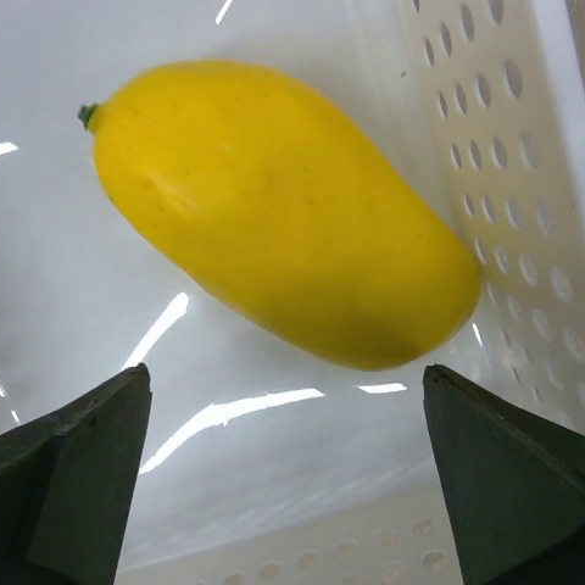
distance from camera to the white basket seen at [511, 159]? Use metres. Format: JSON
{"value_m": 0.119}
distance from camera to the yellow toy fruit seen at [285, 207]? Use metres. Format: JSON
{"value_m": 0.129}
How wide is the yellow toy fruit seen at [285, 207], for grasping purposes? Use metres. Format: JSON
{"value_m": 0.060}
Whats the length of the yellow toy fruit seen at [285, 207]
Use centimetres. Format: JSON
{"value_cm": 10.7}
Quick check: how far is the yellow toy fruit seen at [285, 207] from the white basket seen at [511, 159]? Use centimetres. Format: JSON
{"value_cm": 5.3}
